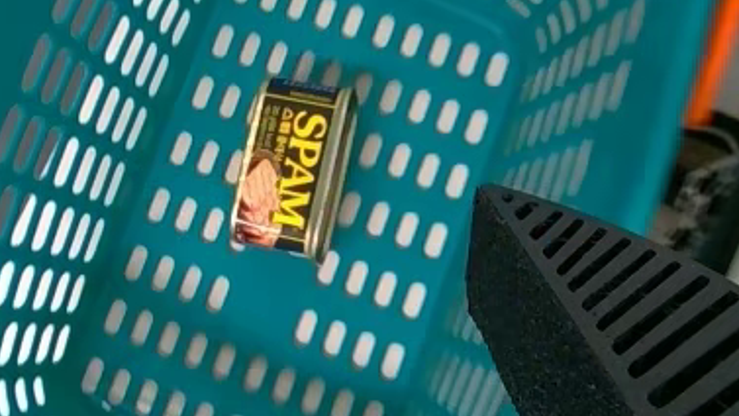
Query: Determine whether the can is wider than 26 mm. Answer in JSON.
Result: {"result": true}
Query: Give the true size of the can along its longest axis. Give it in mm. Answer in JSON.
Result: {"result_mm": 91}
